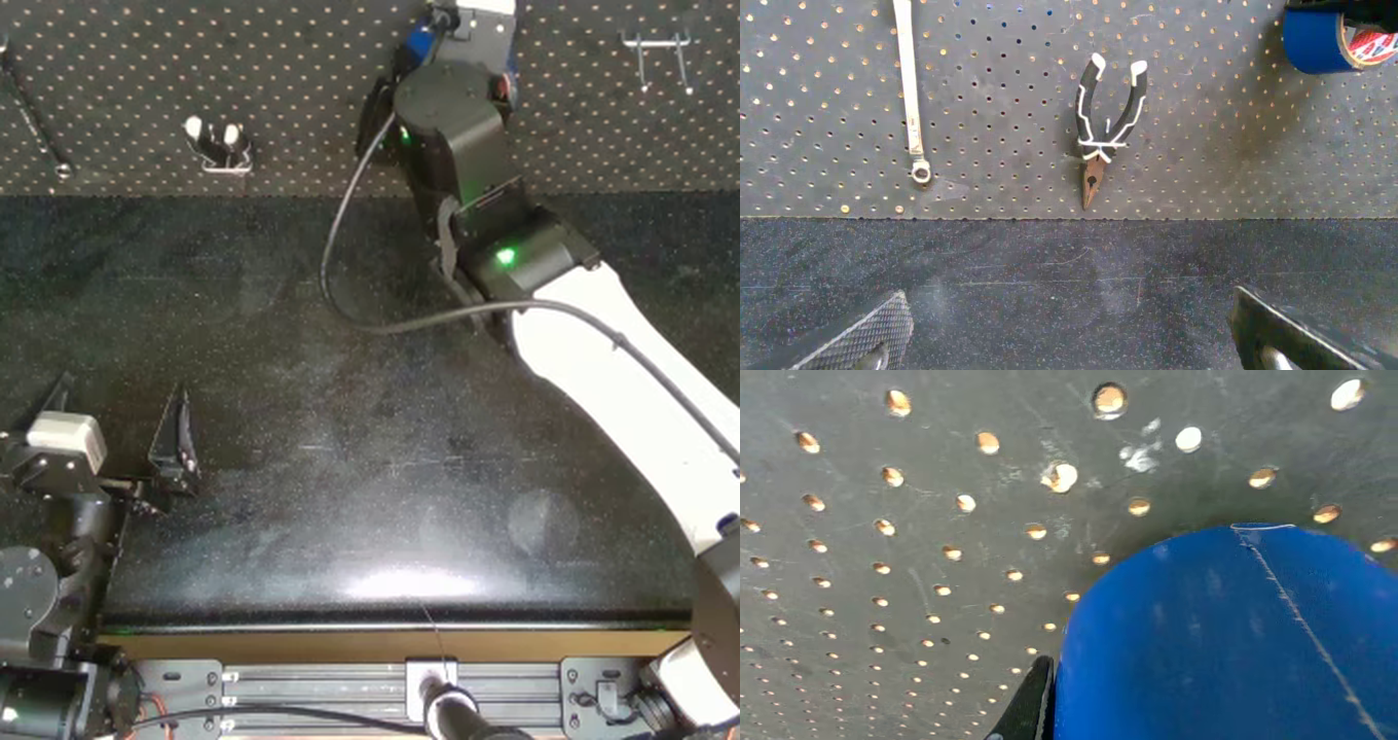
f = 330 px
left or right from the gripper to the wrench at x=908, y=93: Left
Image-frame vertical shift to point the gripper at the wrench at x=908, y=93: Up
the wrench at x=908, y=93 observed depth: 11.6 inches
